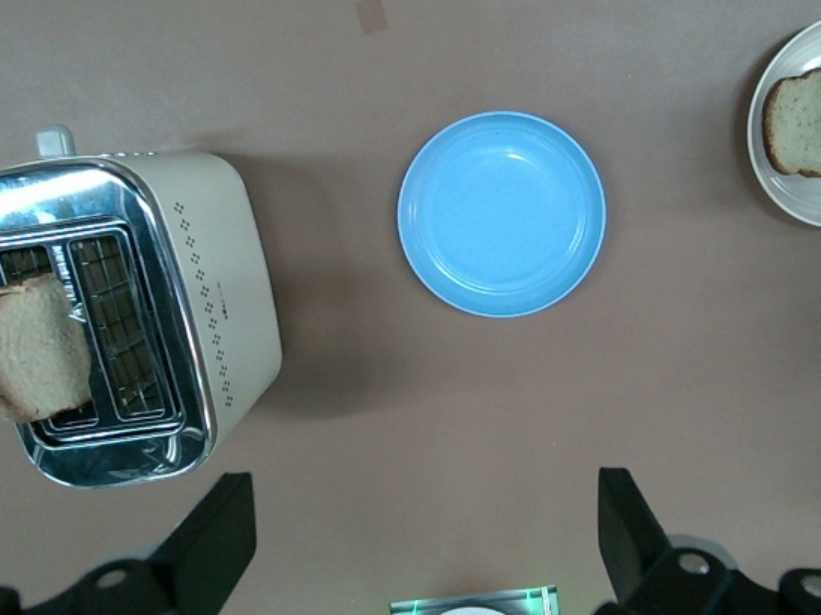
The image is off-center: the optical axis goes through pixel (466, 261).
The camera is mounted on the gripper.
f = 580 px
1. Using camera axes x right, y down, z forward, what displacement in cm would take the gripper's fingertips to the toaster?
(-21.4, -8.0, 24.2)
